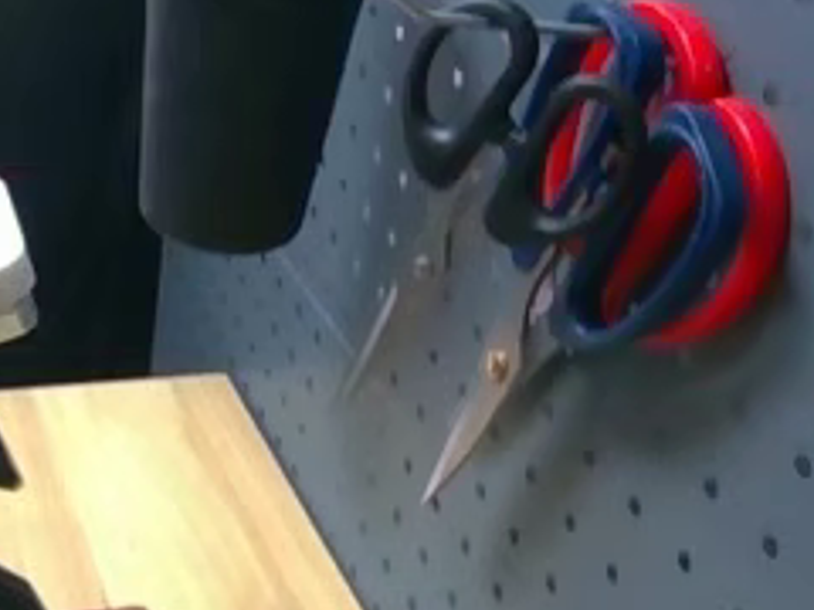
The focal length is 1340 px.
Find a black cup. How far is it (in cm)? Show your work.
Position in the image: (249, 11)
Endpoints: (144, 62), (344, 62)
Span in the image = 344 - 144 = 200 px
Real span ~ 6.5 cm
Depth = focal length * real span / span in the image = 1340 * 6.5 / 200 = 43.5 cm
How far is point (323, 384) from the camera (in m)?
0.579
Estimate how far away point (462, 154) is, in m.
0.326
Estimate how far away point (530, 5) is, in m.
0.397
